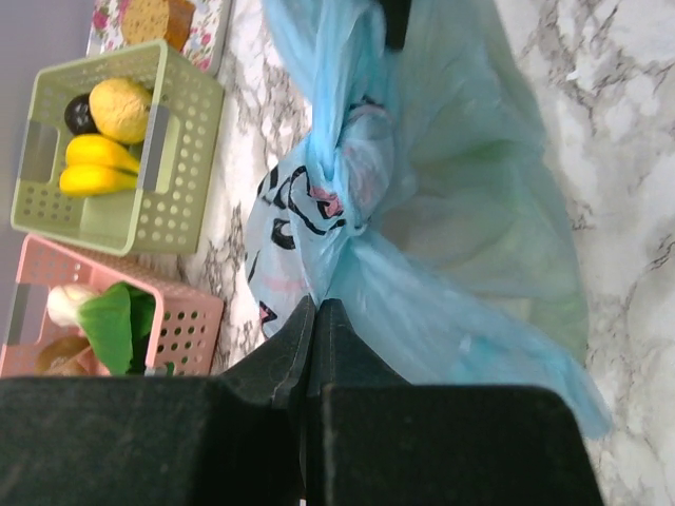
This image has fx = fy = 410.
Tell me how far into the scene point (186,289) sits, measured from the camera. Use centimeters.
That's 42.0 cm.
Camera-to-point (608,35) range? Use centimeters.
Roughly 26.5 cm from the viewpoint.
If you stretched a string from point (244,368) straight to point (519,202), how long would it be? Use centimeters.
20.4 cm
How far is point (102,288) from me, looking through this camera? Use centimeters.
That's 54.1 cm.
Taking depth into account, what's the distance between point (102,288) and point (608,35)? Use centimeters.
About 59.0 cm apart.
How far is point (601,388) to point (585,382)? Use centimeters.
roughly 1.3 cm
